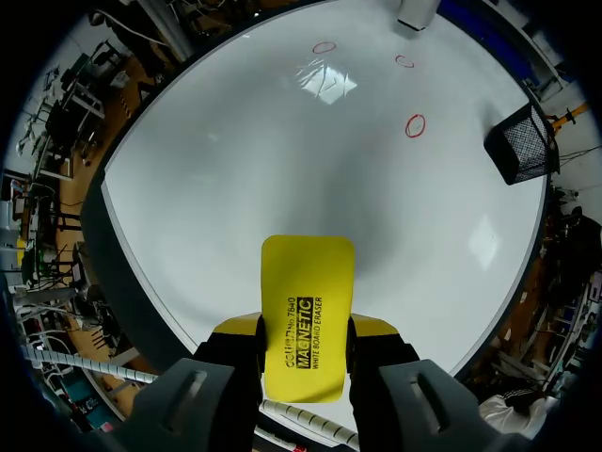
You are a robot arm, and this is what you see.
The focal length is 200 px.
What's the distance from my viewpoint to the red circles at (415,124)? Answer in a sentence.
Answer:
The red circles at (415,124) are at a depth of 17 cm.
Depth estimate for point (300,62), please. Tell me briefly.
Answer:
Point (300,62) is at a depth of 18 cm.
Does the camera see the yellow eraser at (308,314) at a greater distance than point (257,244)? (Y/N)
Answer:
N
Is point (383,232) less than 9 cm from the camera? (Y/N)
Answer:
N
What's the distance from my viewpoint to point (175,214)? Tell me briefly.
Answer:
The photo places point (175,214) at a depth of 18 cm.
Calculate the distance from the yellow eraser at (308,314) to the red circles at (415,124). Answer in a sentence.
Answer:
The straight-line distance between the yellow eraser at (308,314) and the red circles at (415,124) is 21 cm.
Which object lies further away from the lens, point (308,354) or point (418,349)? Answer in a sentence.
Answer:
Of point (308,354) and point (418,349), the one farther from the camera is point (418,349).
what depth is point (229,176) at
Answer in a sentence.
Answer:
Seen from the camera, point (229,176) lies at a depth of 18 cm.
